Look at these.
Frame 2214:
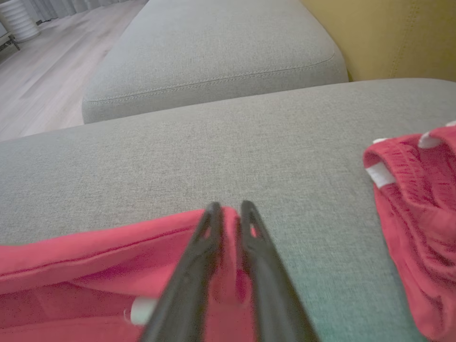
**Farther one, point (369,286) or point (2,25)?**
Point (2,25)

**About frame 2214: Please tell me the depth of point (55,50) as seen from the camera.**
2013 millimetres

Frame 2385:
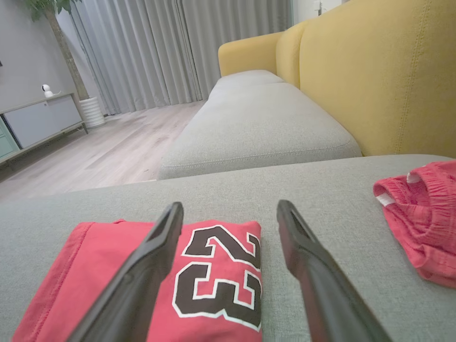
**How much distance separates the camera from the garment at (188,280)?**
180 millimetres

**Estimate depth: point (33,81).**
2591 millimetres

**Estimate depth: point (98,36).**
3424 millimetres

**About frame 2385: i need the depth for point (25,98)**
2461 millimetres

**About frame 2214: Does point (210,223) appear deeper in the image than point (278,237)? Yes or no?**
No

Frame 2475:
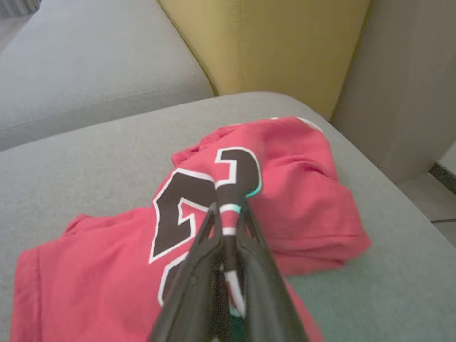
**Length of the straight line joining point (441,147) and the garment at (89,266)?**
848 millimetres

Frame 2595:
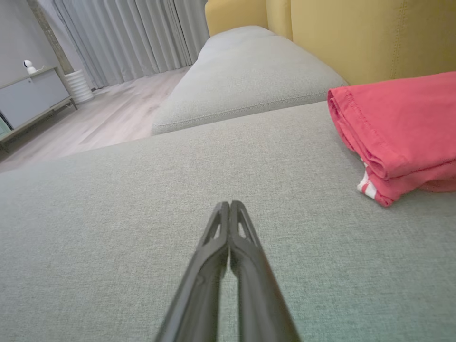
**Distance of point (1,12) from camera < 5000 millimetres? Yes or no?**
Yes

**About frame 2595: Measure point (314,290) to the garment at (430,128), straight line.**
166 millimetres

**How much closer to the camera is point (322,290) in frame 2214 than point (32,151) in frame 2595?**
1746 millimetres

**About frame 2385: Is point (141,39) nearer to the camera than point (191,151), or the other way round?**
Point (191,151)

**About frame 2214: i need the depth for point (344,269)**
140 millimetres

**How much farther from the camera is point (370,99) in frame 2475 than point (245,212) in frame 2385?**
274 millimetres

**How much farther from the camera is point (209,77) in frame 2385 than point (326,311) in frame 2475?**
3387 millimetres

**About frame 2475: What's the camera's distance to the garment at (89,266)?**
160 millimetres

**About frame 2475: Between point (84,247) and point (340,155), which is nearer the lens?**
Point (84,247)

